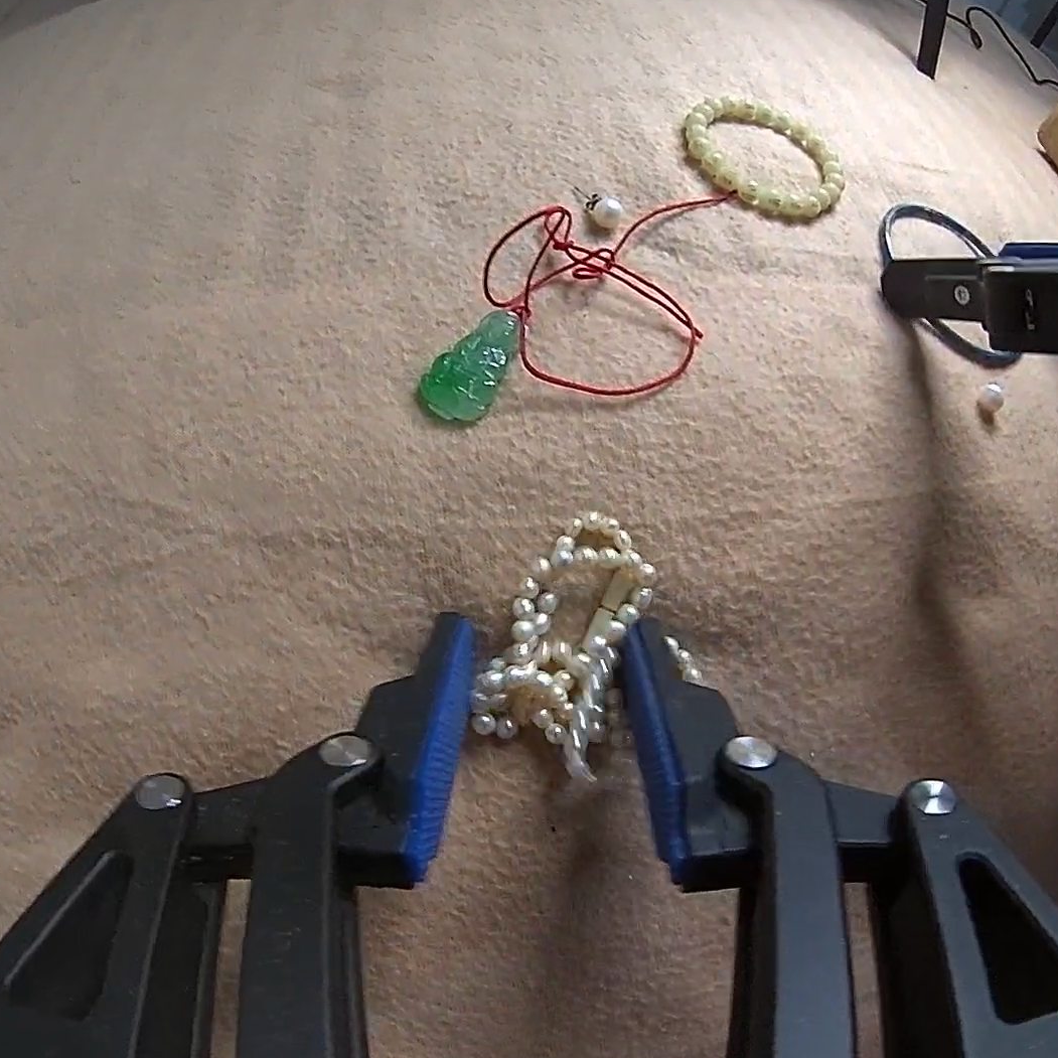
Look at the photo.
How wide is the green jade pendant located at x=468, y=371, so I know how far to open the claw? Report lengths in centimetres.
1.5 centimetres
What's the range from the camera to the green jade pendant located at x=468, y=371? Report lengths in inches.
5.3 inches
